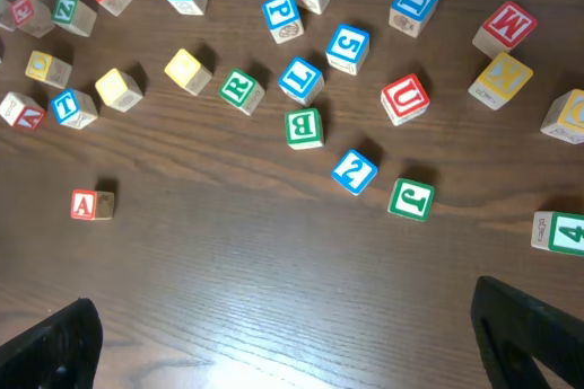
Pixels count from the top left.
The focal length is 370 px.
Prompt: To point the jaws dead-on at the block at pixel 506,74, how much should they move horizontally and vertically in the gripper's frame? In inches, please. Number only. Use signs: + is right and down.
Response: 7.3, -1.2

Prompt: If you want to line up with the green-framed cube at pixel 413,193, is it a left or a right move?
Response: right

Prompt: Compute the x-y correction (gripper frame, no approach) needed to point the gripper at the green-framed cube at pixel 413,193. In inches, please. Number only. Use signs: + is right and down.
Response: 4.5, 2.4

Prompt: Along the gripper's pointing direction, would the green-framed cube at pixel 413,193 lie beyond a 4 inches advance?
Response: Yes

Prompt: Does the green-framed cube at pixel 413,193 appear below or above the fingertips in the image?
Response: Above

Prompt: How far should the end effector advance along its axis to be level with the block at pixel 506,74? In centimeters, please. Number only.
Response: 23.0

